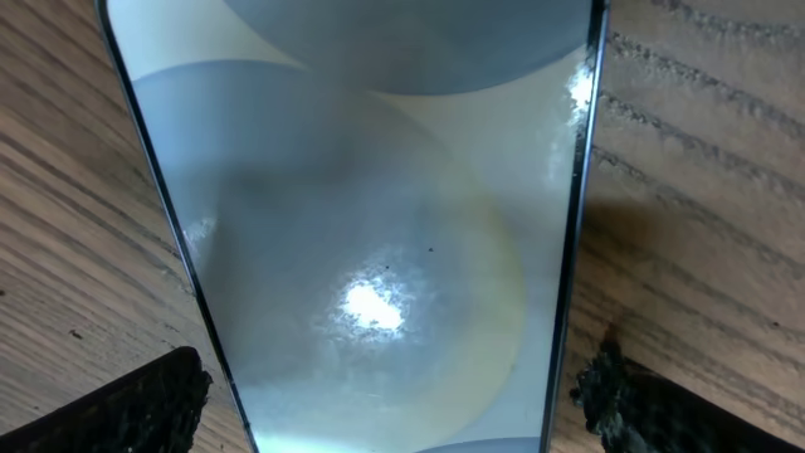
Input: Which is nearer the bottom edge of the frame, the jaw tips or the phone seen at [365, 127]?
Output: the jaw tips
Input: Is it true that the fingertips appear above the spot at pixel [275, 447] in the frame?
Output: yes
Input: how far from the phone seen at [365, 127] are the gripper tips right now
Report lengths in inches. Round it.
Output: ~2 in
